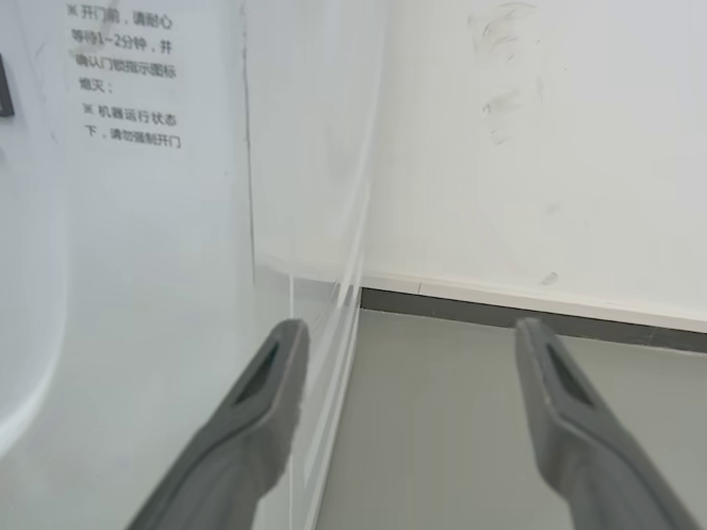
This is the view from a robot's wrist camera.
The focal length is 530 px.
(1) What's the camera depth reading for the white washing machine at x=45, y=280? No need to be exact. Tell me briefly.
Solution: About 232mm.
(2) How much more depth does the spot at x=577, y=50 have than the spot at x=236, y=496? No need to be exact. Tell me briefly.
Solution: I'd say 621mm.
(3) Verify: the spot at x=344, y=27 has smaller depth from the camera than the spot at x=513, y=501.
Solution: Yes
